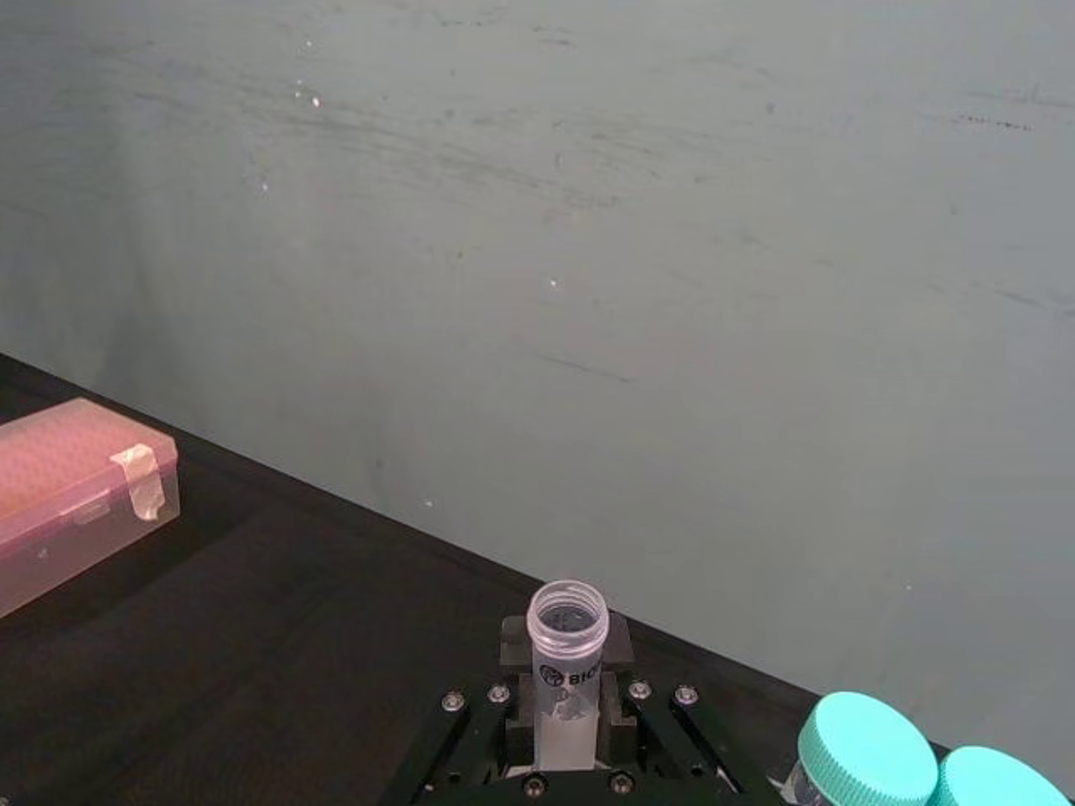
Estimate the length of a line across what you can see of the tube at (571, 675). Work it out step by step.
Actual span ≈ 1.4 cm
Opposite edges: (534, 675), (598, 675)
Apparent span = 598 − 534 = 64 px
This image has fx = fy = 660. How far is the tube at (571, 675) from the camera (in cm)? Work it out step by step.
Distance from the camera = focal length × actual span / apparent span = 660 × 1.4 / 64 = 14.4 cm
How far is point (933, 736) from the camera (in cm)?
76.1
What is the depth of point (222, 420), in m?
1.001
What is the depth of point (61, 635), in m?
0.316
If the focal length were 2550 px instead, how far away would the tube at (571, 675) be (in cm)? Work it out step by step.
Distance from the camera = focal length × actual span / apparent span = 2550 × 1.4 / 64 = 55.8 cm
